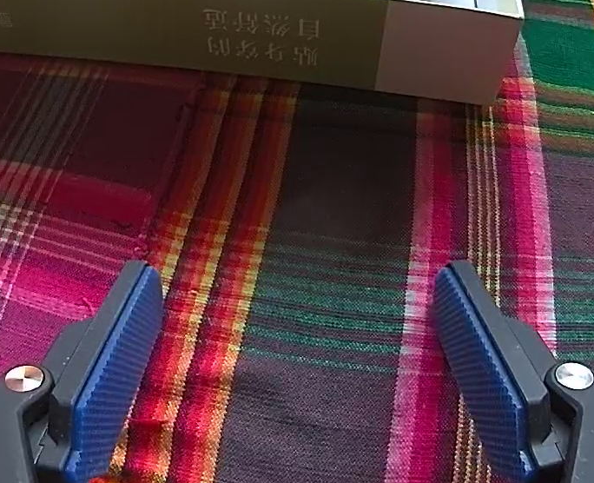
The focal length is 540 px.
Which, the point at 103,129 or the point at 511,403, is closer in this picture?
the point at 511,403

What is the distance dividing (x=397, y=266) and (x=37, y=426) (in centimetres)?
9.1

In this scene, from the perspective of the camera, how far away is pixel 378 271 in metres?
0.133

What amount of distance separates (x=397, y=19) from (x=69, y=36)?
10.4 centimetres

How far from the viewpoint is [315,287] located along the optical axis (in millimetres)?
130

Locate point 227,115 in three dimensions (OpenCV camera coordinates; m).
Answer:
(-0.021, -0.037, 0.155)

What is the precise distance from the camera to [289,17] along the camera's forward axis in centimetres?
13.4

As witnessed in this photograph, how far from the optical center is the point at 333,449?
11.3 centimetres

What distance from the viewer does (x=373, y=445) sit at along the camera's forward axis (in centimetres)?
11.3

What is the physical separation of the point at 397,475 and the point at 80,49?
0.155 metres

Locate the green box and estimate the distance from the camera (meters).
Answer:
[141,38], 0.150 meters

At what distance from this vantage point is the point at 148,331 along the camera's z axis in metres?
0.108

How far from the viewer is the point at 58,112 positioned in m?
0.157

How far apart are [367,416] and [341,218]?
5.2 centimetres

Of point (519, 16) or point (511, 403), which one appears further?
point (519, 16)

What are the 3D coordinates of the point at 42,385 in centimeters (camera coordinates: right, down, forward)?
(-3.8, 2.4, 7.4)

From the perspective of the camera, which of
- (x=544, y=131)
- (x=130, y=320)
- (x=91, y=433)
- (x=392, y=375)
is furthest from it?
(x=544, y=131)

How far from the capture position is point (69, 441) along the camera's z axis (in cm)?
6.9
